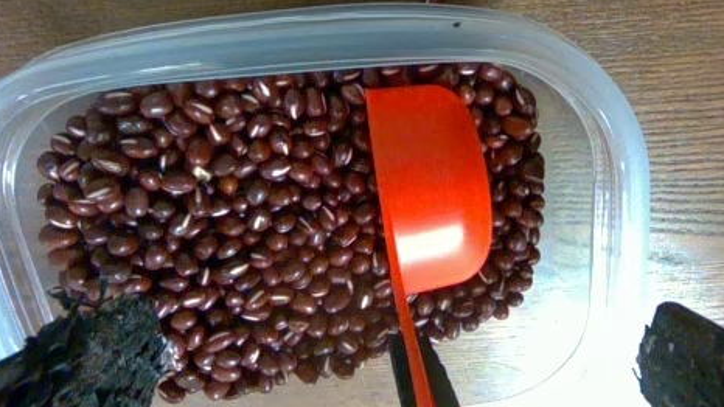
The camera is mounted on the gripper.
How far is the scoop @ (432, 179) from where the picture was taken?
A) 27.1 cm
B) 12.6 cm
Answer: B) 12.6 cm
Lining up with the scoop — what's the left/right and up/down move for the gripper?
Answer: Right by 0.6 cm and up by 1.0 cm
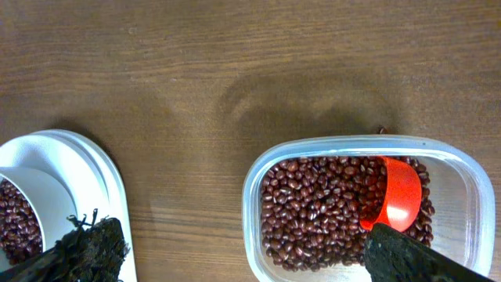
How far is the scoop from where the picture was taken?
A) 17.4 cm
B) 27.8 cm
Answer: A) 17.4 cm
